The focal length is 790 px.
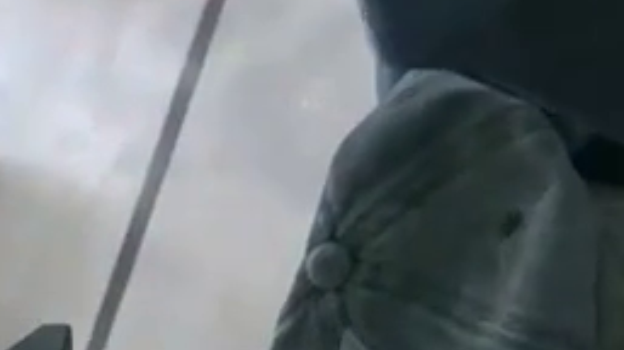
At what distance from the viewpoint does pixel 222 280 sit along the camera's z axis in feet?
6.014

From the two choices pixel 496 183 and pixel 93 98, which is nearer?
pixel 496 183

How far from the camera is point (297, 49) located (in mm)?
1977

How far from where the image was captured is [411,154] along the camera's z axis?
289mm

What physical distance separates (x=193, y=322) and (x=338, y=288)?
160.6 cm

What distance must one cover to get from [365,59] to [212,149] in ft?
1.469

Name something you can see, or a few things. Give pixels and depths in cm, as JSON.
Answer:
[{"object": "cap", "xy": [498, 258], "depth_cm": 27.7}]

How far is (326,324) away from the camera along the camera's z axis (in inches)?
11.56

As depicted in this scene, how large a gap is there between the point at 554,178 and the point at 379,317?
0.241 feet

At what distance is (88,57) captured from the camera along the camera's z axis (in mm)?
2501

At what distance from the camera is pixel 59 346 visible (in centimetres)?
9.3

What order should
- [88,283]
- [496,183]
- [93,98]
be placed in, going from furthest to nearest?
[93,98] → [88,283] → [496,183]

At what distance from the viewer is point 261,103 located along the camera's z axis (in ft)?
6.476

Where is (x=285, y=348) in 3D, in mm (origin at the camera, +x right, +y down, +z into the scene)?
(-11, 66, 300)

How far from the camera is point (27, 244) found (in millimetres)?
2342

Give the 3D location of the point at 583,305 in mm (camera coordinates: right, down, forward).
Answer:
(84, 42, 270)

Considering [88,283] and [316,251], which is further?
[88,283]

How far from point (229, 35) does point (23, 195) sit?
89.0 cm
